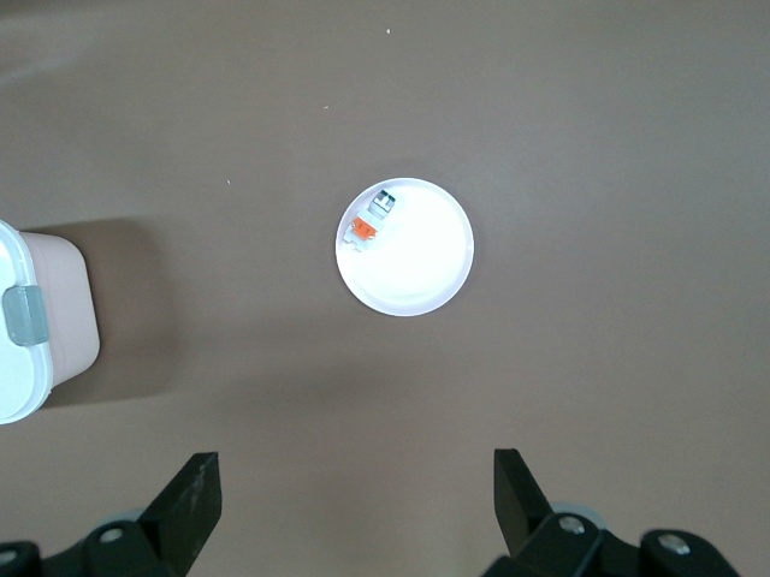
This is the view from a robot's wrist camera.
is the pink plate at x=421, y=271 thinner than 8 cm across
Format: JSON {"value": false}
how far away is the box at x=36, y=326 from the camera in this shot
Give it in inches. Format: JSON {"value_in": 20.0}
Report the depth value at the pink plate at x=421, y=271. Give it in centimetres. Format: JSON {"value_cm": 63.9}
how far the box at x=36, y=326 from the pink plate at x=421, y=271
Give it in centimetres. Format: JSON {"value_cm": 45.7}
